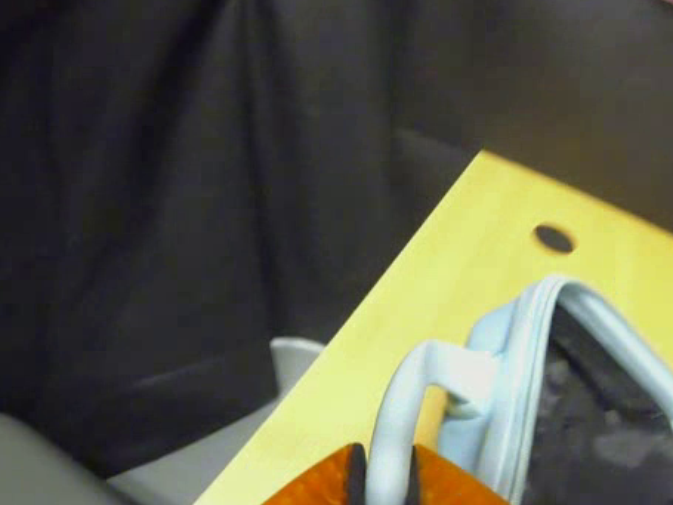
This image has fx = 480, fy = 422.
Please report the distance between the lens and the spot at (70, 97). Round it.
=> 48 cm
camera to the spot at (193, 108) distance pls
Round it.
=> 63 cm
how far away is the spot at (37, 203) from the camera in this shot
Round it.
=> 53 cm
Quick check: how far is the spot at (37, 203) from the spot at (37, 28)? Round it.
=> 25 cm
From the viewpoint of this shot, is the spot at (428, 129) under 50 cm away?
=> nope
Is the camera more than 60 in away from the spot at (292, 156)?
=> nope
